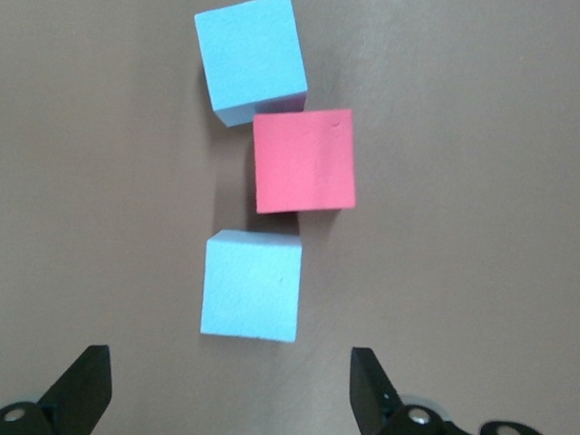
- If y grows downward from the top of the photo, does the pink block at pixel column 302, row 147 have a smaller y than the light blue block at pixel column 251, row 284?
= yes
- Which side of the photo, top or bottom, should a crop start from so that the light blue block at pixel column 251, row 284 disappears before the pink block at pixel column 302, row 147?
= bottom
